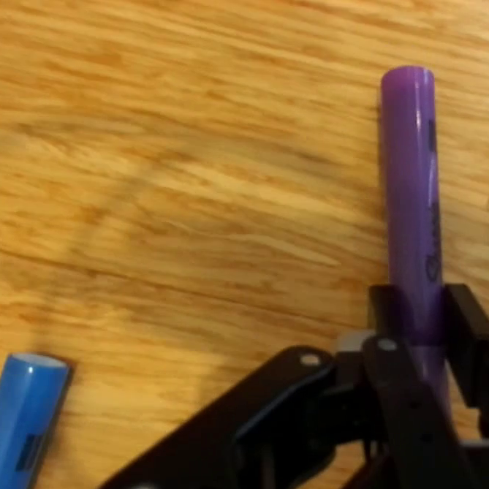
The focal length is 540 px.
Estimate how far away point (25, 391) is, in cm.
16.3
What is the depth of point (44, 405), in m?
0.166
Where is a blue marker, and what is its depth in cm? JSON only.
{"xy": [8, 446], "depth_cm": 16.3}
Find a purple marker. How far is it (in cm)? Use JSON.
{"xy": [412, 198], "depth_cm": 17.3}
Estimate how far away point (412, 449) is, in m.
0.087
